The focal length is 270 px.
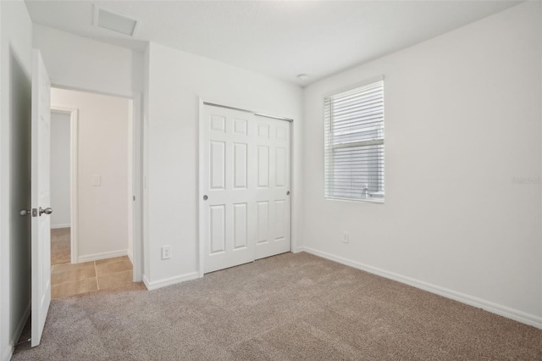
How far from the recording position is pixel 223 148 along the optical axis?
3188mm

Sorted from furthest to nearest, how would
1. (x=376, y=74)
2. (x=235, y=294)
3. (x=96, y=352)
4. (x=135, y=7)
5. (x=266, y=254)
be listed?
(x=266, y=254)
(x=376, y=74)
(x=235, y=294)
(x=135, y=7)
(x=96, y=352)

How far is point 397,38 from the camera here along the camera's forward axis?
256cm

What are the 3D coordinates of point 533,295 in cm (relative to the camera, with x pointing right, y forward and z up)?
(197, 203, -86)

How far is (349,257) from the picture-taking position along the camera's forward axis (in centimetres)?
333

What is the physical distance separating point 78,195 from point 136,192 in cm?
127

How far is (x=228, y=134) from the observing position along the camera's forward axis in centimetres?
322

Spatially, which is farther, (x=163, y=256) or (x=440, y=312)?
(x=163, y=256)

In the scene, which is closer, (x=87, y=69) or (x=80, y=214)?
(x=87, y=69)

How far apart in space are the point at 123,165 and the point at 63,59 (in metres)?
1.69

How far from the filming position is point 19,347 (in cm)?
172

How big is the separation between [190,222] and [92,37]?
2.02 m

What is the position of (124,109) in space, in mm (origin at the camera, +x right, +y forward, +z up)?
(-2091, 3844, 1006)

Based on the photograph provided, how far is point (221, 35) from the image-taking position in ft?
8.26

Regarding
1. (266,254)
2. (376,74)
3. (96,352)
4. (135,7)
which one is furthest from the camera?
(266,254)

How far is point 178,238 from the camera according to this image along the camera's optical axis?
282 cm

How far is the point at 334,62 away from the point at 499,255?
7.99ft

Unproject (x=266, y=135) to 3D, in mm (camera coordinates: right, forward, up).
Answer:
(-63, 3629, 609)

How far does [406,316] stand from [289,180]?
223 cm

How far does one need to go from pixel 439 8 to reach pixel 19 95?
127 inches

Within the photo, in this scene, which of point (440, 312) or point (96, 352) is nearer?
point (96, 352)

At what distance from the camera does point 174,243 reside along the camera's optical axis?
2791 mm

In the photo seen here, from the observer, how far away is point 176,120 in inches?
110
